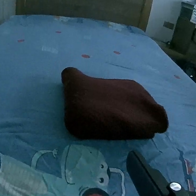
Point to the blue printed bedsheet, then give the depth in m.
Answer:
(13,85), 0.397 m

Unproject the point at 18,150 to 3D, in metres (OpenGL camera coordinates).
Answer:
(-0.135, -0.092, -0.252)

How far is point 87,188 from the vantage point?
23.4cm

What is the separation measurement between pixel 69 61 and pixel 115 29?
935mm

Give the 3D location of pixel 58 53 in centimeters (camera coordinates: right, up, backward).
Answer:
(-15.2, 17.7, -62.8)

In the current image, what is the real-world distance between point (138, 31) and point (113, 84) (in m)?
1.355

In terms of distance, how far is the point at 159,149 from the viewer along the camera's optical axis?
34.8cm

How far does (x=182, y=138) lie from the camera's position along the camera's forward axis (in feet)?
1.290

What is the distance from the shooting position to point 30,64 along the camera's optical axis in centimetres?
50.6

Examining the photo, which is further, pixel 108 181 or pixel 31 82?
pixel 31 82

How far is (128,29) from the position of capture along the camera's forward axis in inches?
60.56

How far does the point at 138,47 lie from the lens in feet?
3.399

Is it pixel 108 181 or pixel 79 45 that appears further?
pixel 79 45

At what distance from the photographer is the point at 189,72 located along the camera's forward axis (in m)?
1.794

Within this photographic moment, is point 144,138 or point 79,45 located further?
point 79,45

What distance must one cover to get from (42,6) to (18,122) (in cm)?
168.0

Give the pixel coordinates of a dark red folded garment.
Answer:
[107,106]

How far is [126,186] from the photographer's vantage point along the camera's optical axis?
253 mm

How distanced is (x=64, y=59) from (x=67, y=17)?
102.1 centimetres
